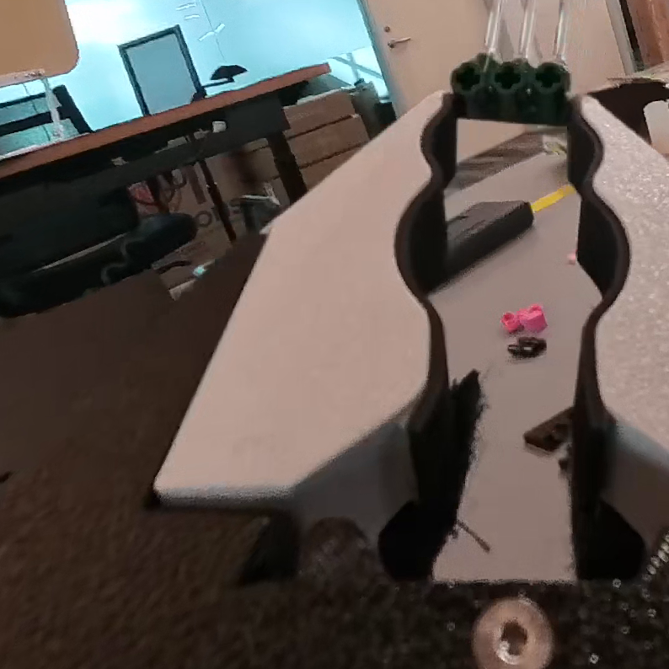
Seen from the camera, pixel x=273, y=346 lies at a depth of 3.3 inches.
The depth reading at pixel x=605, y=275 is 3.8 inches.
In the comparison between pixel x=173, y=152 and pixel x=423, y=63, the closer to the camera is pixel x=173, y=152.
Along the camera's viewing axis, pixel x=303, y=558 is 2.6 inches out.
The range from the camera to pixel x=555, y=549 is 9.0 inches.
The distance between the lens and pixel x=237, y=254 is 3.8 inches.
